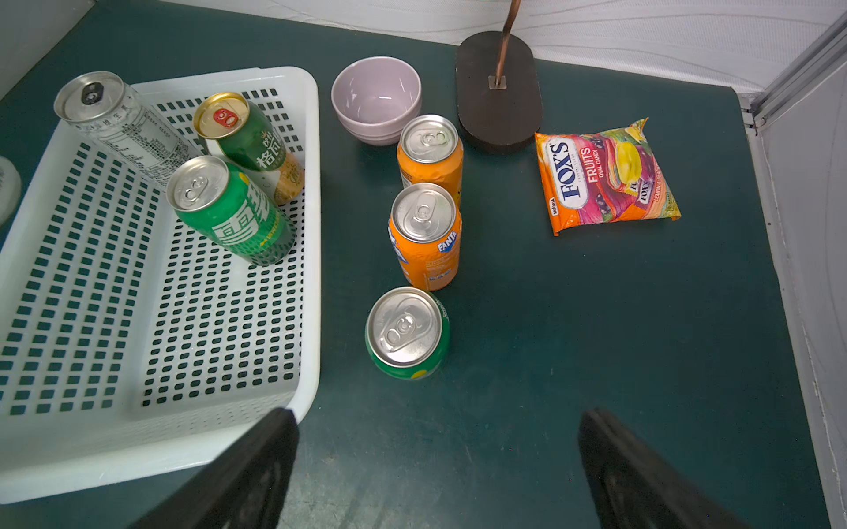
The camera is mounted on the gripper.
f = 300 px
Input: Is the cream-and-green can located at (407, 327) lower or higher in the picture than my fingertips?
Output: higher
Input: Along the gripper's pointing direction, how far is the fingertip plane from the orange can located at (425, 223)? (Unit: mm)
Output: about 181 mm
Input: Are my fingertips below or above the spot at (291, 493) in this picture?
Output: above
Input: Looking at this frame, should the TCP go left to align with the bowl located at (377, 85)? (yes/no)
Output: yes
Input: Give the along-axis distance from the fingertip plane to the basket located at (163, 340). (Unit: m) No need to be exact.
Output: about 0.19 m
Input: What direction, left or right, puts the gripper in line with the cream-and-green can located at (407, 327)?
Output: left
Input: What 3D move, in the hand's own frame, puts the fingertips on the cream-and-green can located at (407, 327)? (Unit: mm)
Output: left: 19 mm, down: 56 mm, forward: 117 mm
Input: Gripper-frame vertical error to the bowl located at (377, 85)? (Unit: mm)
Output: up: 107 mm
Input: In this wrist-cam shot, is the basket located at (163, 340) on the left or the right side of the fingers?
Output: left
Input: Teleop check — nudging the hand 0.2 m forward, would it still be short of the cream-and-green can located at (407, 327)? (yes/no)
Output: no
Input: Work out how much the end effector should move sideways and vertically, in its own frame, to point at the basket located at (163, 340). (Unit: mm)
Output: left: 299 mm, down: 134 mm
